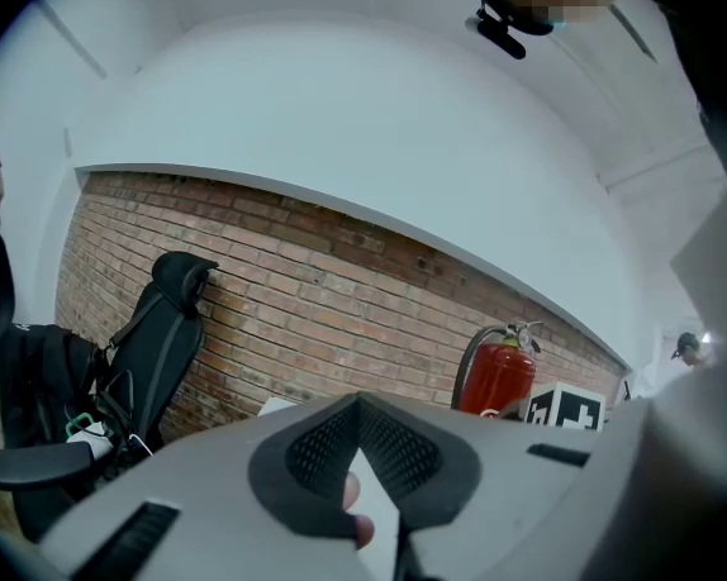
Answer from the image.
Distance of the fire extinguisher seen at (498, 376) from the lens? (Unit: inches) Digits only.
11.0
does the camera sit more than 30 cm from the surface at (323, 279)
yes
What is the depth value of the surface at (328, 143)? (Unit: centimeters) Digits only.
52.1
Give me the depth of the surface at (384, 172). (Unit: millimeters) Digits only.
541
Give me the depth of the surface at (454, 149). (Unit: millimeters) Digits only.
586
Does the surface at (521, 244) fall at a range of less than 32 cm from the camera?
no
